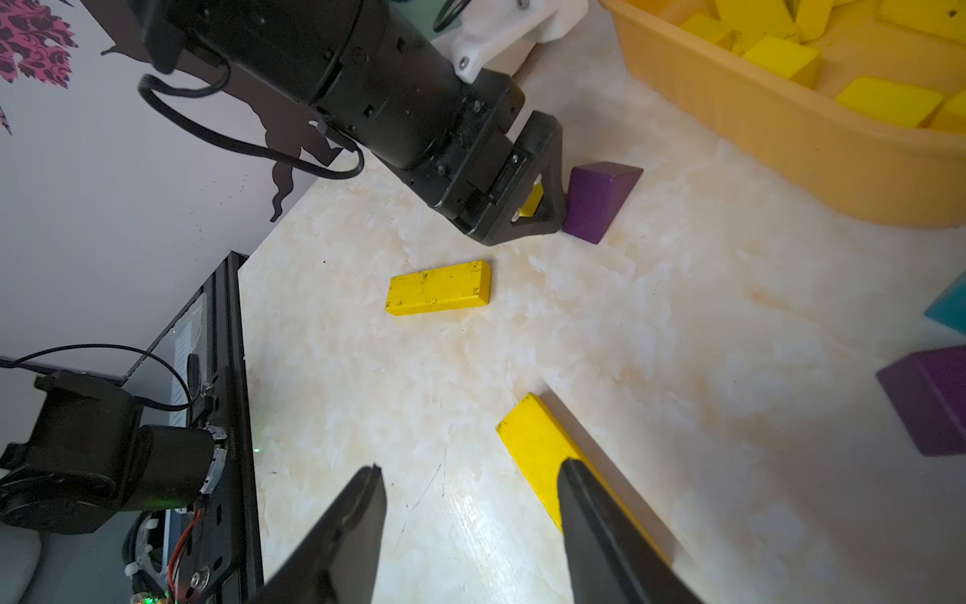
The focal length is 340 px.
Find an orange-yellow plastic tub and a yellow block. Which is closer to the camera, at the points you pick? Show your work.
Orange-yellow plastic tub: at (850, 160), depth ≈ 13.3 cm
Yellow block: at (448, 288), depth ≈ 25.5 cm
Depths: 13.3 < 25.5
Closer: orange-yellow plastic tub
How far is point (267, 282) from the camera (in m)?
0.434
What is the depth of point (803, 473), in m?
0.138
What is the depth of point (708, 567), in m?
0.141
